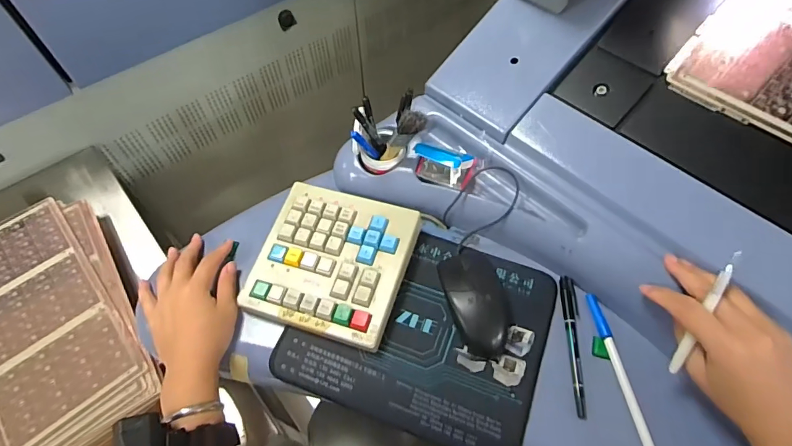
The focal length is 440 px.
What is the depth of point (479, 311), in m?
0.443
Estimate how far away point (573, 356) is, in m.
0.442
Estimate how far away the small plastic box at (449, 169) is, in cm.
50.3
